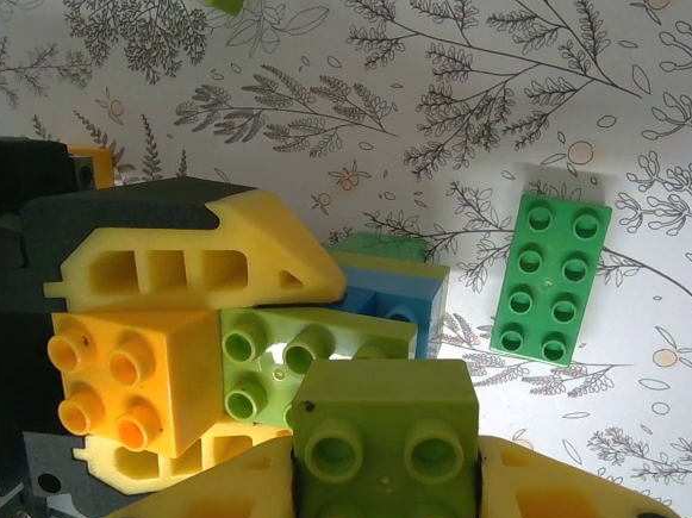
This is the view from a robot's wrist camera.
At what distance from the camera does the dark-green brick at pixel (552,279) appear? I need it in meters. 0.173m
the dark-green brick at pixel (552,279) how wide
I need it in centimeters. 3.1cm
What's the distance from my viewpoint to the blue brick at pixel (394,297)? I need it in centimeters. 13.0cm
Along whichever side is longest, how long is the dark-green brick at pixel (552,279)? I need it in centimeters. 6.2cm
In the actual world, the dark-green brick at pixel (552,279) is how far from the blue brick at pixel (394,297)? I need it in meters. 0.074m
